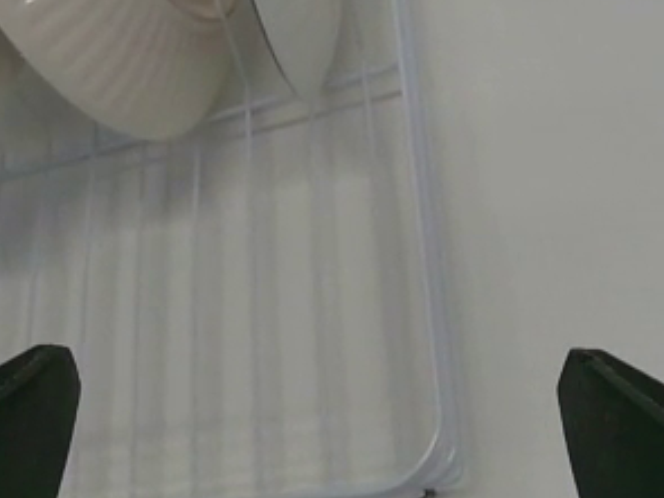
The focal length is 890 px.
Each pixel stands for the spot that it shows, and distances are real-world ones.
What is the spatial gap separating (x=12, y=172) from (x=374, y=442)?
0.278 meters

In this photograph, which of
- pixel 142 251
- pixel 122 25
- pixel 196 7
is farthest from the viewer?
pixel 142 251

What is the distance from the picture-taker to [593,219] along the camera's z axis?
0.373 m

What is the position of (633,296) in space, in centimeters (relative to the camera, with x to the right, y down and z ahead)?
(12.0, 1.9, 35.3)

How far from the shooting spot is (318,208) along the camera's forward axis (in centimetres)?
42.5

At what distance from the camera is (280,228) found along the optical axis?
1.406 ft

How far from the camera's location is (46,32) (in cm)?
33.0

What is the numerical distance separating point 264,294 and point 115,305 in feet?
0.271

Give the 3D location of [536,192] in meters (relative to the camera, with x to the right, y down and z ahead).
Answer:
(0.089, -0.025, 0.387)

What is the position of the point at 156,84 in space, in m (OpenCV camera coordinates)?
(-0.075, -0.070, 0.378)

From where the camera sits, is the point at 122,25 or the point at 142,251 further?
the point at 142,251

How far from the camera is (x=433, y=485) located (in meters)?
0.351

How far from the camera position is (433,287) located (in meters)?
0.380

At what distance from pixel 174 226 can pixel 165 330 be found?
0.185 ft

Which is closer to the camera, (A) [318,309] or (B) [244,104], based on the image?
(A) [318,309]

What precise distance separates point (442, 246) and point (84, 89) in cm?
16.5

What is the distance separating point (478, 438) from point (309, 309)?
9.8 centimetres

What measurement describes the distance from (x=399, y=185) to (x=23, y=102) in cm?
25.6

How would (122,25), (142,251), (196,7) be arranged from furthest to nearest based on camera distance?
(142,251), (196,7), (122,25)

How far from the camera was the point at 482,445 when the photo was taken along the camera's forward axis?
0.351 meters

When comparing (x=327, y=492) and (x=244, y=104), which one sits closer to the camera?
(x=327, y=492)

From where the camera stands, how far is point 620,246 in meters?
0.364

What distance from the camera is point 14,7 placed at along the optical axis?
320 mm
